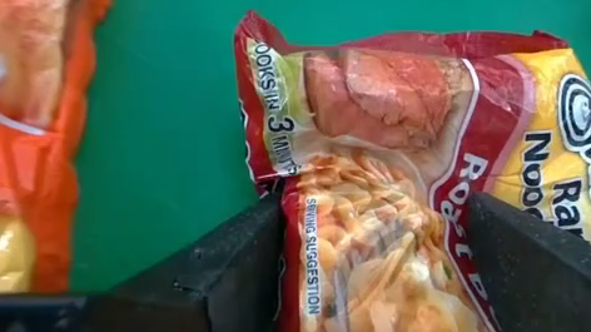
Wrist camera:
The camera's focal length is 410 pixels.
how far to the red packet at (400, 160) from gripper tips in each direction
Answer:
Right 0.4 cm; up 1.7 cm; back 0.6 cm
